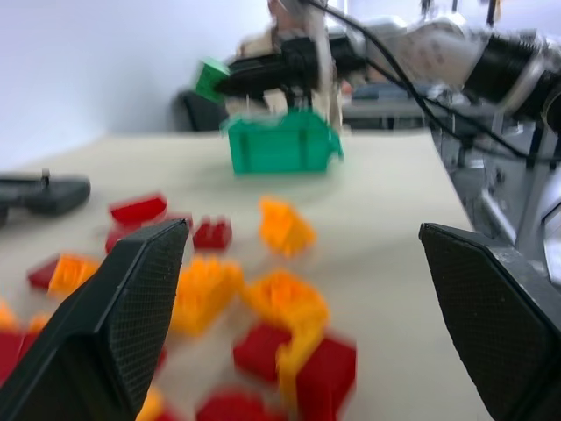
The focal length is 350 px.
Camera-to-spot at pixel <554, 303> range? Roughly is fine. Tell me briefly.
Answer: Somewhere near 60 mm.
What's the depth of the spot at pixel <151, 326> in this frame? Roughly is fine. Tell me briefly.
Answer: Around 73 mm.
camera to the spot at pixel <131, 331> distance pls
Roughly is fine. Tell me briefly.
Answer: Roughly 65 mm.
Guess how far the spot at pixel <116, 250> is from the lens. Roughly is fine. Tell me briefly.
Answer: About 73 mm from the camera.
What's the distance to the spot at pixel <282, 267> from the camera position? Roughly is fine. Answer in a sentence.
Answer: It's 303 mm away.
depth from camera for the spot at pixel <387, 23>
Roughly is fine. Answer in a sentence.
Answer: The camera is 348 mm from the spot at pixel <387, 23>.
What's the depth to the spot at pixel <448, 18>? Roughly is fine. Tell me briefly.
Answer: Looks like 324 mm.
